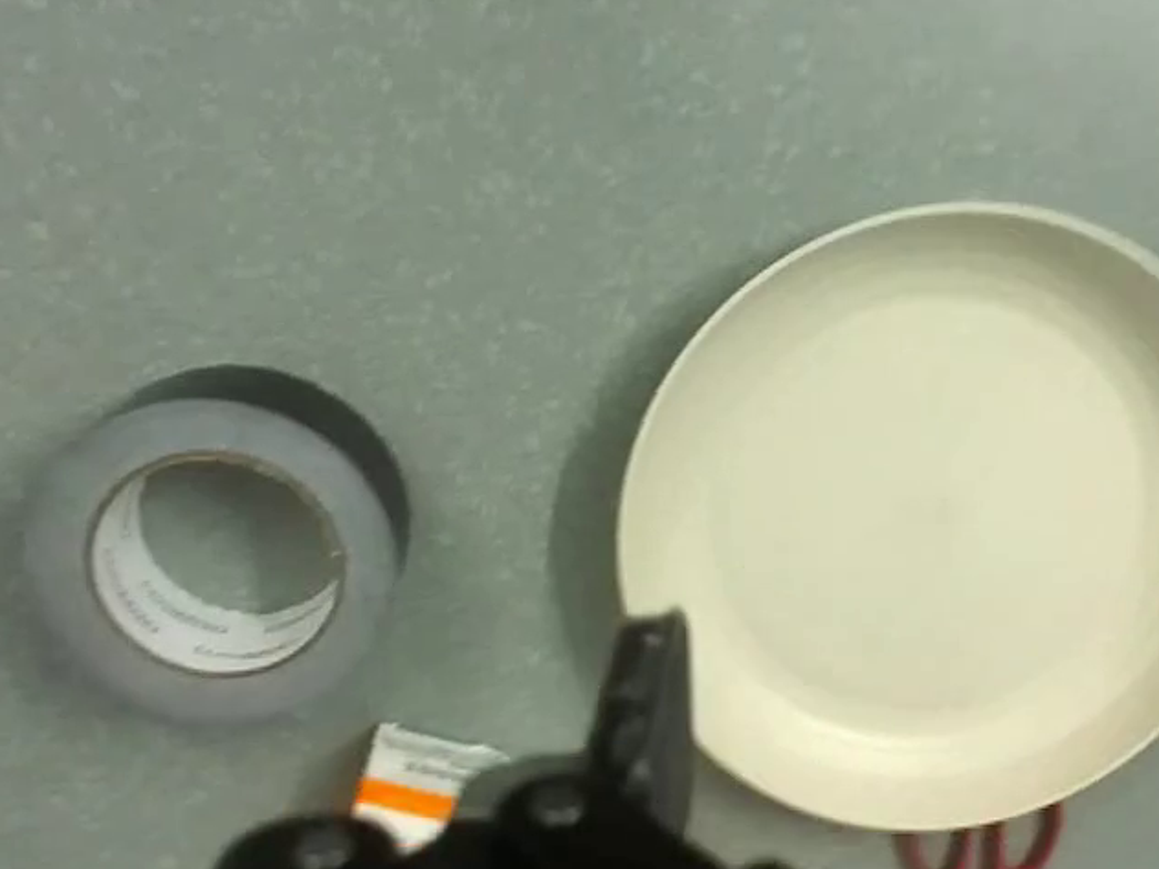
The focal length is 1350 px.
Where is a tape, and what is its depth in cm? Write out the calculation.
Location: (208, 662)
Edge pixels: (44, 477), (383, 605)
Apparent size = √((383 - 44)² + (605 - 477)²) = 362 px
True size ≈ 11.4 cm
Distance = focal length · true size / apparent size = 1350 · 11.4 / 362 = 42.5 cm
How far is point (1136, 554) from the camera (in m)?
0.543
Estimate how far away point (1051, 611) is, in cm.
54.7
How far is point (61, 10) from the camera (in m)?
0.437
